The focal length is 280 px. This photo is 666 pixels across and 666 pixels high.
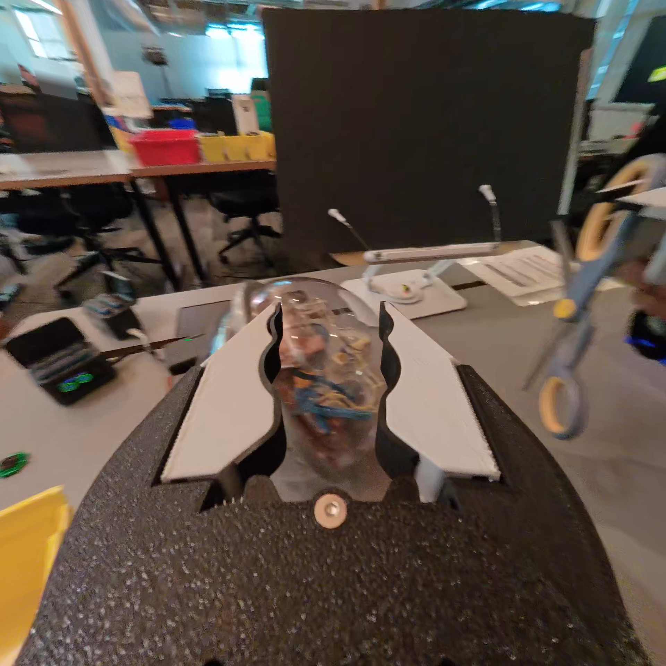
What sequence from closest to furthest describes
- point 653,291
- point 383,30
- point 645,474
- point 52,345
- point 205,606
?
1. point 205,606
2. point 653,291
3. point 645,474
4. point 383,30
5. point 52,345

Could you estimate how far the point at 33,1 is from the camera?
4062mm

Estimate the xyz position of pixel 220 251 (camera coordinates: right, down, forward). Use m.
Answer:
(-0.873, -0.634, 2.167)

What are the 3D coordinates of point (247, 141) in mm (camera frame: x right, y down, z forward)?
(-423, -954, 1389)

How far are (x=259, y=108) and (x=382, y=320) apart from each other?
2.89 metres

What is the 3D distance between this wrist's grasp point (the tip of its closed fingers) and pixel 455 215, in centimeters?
37.5

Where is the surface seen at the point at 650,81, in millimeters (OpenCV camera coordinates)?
(4600, -3640, 4047)

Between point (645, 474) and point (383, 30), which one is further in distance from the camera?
point (383, 30)

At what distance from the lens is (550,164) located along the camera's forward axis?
1.405 ft

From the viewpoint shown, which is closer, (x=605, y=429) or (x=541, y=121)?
(x=605, y=429)

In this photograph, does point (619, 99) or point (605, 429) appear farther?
point (619, 99)

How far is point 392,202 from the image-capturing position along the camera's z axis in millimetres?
413

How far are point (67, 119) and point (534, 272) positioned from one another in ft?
8.40

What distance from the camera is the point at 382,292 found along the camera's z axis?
0.58m

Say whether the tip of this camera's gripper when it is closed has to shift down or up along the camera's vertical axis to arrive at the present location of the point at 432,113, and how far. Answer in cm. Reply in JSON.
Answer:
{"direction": "up", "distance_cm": 28.8}

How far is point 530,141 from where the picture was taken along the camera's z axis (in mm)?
414

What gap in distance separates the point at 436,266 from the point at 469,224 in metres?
0.13

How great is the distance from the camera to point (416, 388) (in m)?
0.08

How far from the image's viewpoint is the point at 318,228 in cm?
40.8

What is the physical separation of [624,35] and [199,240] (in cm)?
739.3

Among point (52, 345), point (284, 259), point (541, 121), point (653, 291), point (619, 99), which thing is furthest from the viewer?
point (619, 99)

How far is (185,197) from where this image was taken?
3607 mm

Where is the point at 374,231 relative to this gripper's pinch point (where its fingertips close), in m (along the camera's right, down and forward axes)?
(0.062, -0.138, 0.268)

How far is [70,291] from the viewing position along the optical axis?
1.89 m

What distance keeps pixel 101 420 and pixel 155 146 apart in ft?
4.69

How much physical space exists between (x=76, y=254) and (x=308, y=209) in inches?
114.47

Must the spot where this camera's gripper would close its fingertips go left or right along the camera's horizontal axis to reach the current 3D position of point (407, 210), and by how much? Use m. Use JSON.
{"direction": "right", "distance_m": 0.111}
